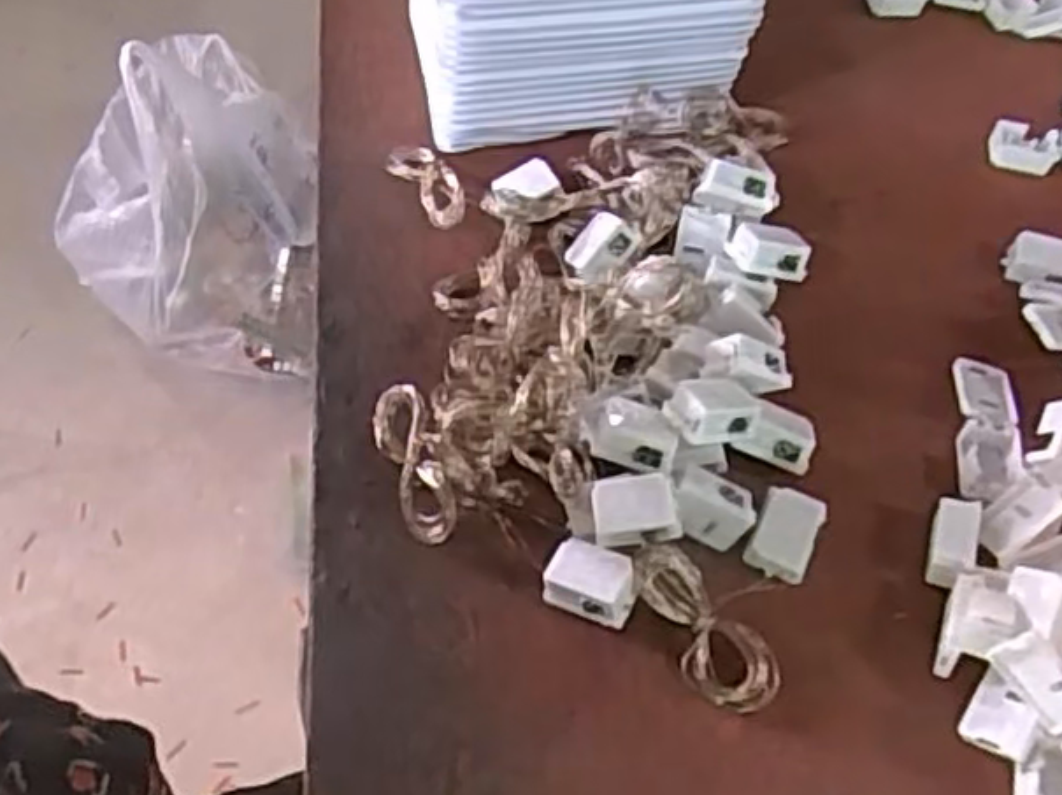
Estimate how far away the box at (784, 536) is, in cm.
35.0
